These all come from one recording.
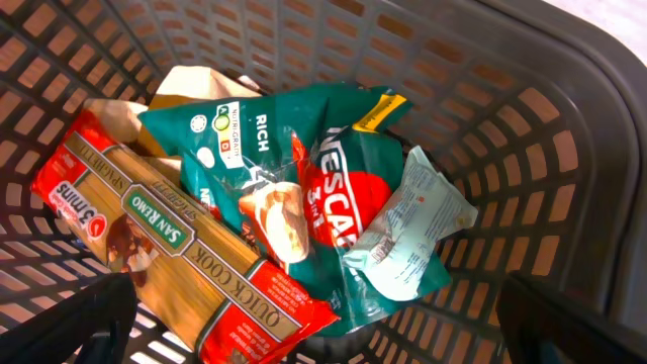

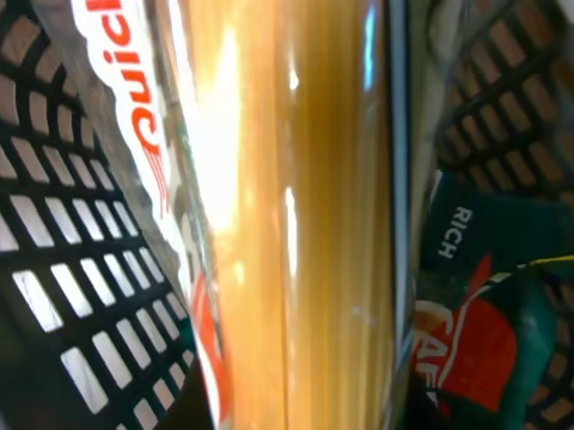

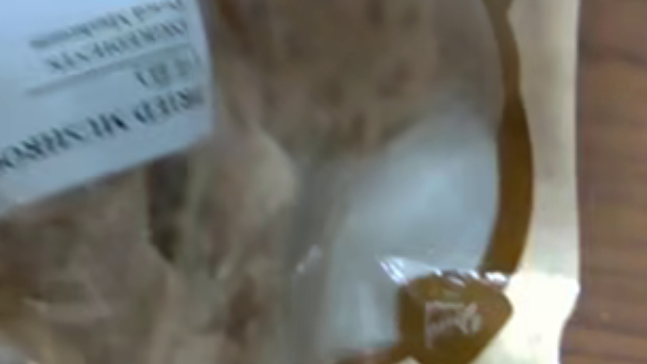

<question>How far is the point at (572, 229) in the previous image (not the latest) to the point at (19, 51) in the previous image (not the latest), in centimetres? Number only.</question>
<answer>31.2</answer>
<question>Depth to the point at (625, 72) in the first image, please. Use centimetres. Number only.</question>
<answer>17.4</answer>
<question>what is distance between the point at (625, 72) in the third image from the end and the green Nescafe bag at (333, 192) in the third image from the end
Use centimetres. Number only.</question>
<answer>19.0</answer>
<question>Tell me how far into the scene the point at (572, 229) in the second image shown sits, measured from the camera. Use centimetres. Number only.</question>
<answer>18.9</answer>
